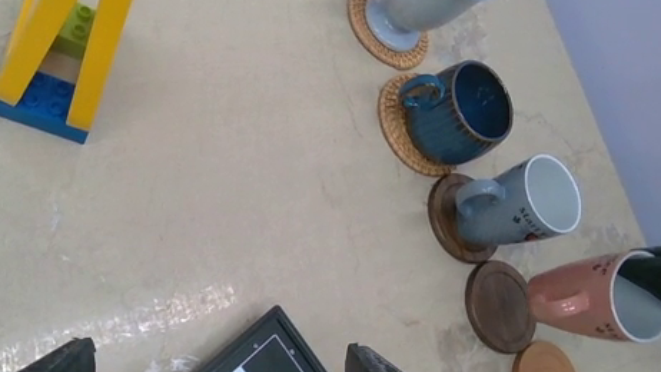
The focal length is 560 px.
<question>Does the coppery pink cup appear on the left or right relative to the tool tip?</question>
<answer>right</answer>
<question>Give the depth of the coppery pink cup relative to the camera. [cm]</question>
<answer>~42.0 centimeters</answer>
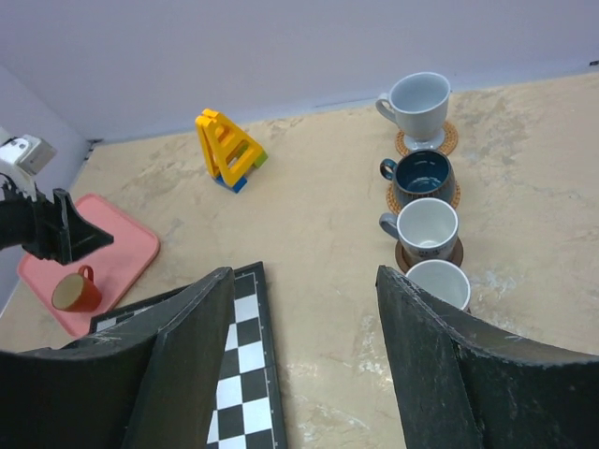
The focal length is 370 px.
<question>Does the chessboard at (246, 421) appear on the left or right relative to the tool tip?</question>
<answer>left</answer>
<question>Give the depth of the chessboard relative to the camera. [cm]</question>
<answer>~45.2 centimeters</answer>
